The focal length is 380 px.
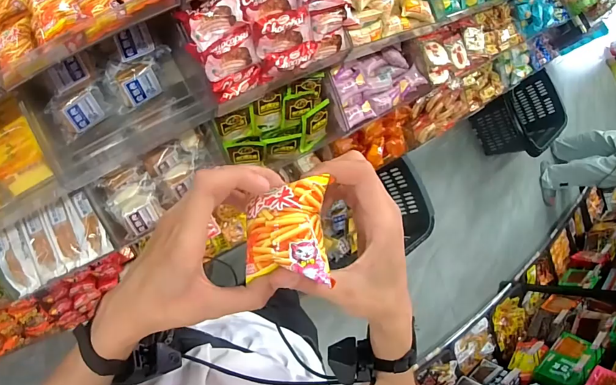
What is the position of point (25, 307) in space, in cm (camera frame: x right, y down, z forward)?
(-69.1, 30.5, 72.3)

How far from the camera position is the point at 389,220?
27.8 centimetres

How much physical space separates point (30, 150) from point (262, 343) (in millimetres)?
540

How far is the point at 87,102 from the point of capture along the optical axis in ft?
1.959

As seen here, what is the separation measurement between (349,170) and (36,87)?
63.1cm

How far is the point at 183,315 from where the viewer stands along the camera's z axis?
0.257 metres

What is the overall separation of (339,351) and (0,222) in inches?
27.64

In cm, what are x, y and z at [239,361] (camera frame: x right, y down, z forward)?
(-7.9, 21.9, 45.0)

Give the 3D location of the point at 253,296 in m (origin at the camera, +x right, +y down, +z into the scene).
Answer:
(-0.037, 0.075, 0.263)

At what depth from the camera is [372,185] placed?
27.8cm

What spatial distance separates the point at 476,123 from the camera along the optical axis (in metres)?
2.122

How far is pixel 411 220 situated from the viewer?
60.60 inches

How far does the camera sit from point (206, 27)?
1.729 ft

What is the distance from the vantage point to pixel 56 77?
20.90 inches

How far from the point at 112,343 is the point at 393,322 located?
0.245m

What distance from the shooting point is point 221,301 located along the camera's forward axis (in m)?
0.260

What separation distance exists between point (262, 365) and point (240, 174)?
1.066 ft
